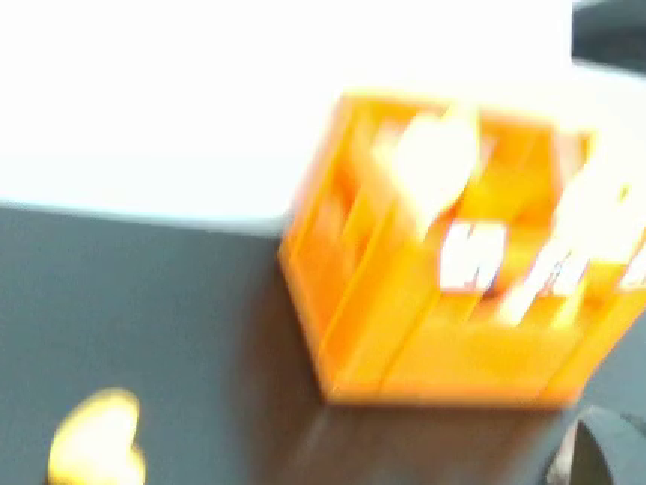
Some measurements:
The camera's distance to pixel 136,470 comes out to 45.7 cm.
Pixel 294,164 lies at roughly 65.4 cm from the camera.
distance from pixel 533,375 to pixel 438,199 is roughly 15.9 cm
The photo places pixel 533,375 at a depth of 62.3 cm.
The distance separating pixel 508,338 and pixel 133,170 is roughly 27.5 cm.
